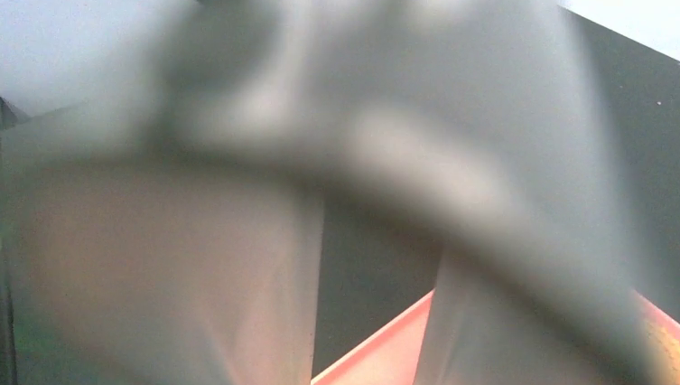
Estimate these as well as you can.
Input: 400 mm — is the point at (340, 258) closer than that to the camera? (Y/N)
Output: Y
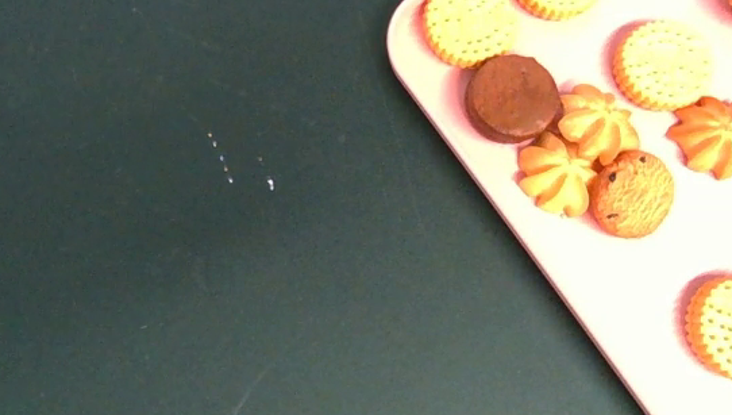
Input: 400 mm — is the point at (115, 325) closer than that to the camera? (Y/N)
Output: Y
